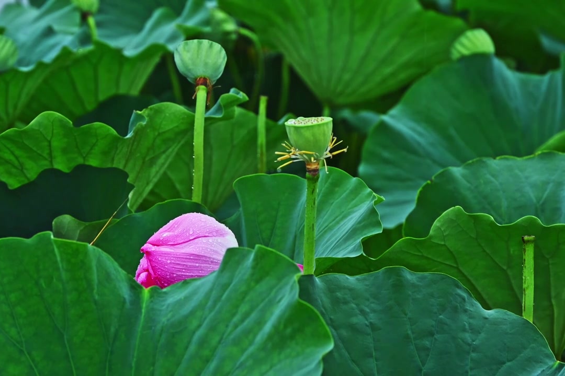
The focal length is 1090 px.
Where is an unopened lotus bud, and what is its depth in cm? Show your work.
Location: (183, 250)
Endpoints: (135, 275), (229, 228)
Span in the image = √((229 − 135)² + (275 − 228)²) = 105 px
Physical span ≈ 12.4 cm
Depth = focal length × physical span / span in the image = 1090 × 12.4 / 105 = 128.7 cm
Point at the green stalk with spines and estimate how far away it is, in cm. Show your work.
Location: (199, 142)
Endpoints: (197, 201), (201, 85)
Span in the image = √((201 − 197)² + (201 − 85)²) = 116 px
Physical span ≈ 15.1 cm
Depth = focal length × physical span / span in the image = 1090 × 15.1 / 116 = 141.9 cm
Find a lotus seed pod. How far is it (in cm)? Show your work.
Location: (200, 59)
Endpoints: (174, 55), (225, 64)
Span in the image = √((225 − 174)² + (64 − 55)²) = 52 px
Physical span ≈ 6.3 cm
Depth = focal length × physical span / span in the image = 1090 × 6.3 / 52 = 132.1 cm
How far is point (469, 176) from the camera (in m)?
1.67
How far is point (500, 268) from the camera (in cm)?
143.6
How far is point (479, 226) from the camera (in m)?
1.42
